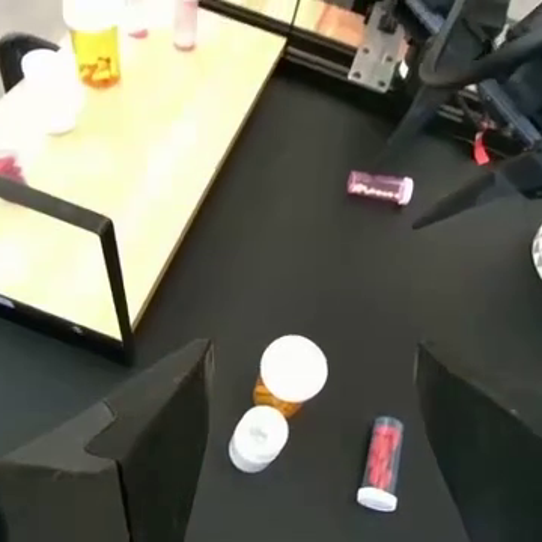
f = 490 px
### If the camera were centred on the white cap near (292, 359) and should pan to centre the bottle near (98, 51), which pan direction would be an error, right or left?
right

### Wedging a spacer between the white cap near (292, 359) and the bottle near (98, 51), should it be placed just left or right of the white cap near (292, 359) in the image?
left

